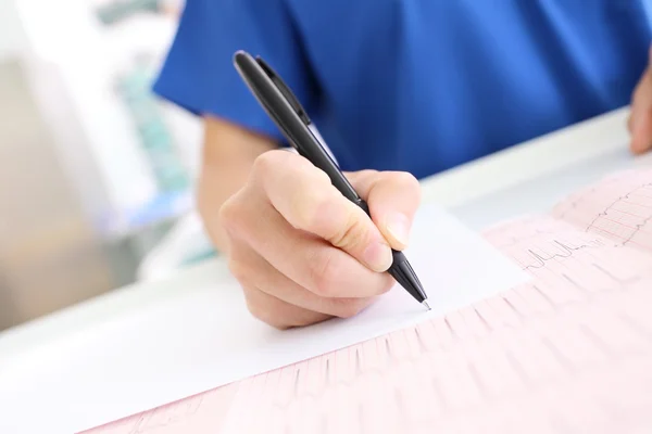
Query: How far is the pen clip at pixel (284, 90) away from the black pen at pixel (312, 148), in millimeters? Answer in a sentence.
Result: A straight line from the pen clip at pixel (284, 90) to the black pen at pixel (312, 148) would be 55 millimeters long.
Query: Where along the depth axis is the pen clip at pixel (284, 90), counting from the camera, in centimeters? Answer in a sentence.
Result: The pen clip at pixel (284, 90) is at a depth of 40 centimeters.
